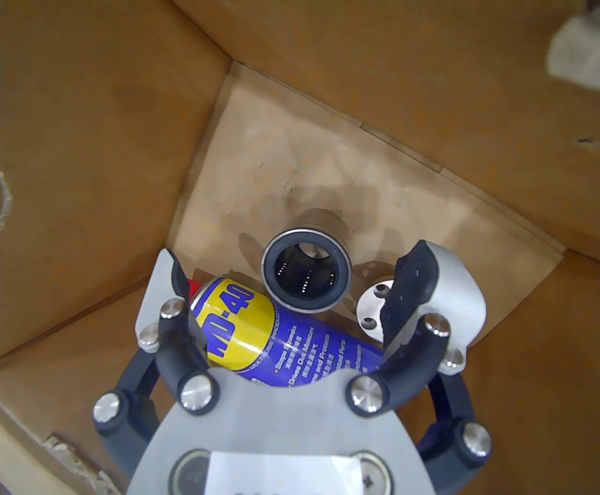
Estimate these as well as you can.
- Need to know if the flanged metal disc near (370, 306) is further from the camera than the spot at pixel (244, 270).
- no
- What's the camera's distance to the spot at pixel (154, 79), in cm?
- Roughly 12.1 cm.
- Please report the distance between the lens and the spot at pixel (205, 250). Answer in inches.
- Somewhere near 8.5 in.
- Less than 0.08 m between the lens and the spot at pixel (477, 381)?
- no
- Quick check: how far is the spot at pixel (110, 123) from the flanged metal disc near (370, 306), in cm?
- The distance is about 20.0 cm.
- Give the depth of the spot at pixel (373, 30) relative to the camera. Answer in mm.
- The depth is 60 mm.
